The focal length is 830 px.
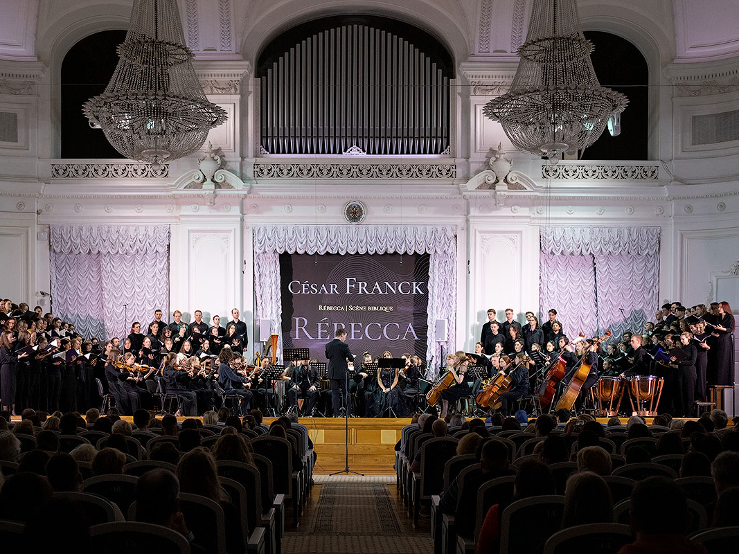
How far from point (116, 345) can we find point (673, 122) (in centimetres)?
1184

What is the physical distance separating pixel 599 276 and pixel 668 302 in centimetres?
142

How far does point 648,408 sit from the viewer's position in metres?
14.2

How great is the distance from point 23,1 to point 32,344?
7582 mm

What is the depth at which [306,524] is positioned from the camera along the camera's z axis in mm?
7259

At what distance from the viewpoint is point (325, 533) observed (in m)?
6.83

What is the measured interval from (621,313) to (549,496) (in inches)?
553

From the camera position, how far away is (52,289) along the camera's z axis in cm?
1674

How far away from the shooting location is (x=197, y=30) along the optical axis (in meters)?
16.8

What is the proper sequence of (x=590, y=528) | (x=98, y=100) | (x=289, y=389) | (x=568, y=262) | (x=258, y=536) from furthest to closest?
(x=568, y=262)
(x=289, y=389)
(x=98, y=100)
(x=258, y=536)
(x=590, y=528)

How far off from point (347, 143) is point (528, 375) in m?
6.66

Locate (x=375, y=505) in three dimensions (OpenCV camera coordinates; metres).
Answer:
(0.06, 2.28, 8.29)

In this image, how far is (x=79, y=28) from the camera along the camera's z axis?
17.6 meters

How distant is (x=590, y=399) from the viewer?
14.2 meters

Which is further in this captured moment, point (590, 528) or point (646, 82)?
point (646, 82)

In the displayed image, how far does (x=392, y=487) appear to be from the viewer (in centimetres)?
956

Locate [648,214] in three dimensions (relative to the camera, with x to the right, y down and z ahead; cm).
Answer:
(568, -128, 1696)

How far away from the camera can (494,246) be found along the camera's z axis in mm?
16693

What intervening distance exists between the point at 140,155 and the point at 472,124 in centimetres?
729

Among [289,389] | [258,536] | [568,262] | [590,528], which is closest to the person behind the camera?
[590,528]

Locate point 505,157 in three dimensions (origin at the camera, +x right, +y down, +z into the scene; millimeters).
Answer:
(2710, -2374, 16508)

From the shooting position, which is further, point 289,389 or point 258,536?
point 289,389

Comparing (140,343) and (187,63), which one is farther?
(140,343)
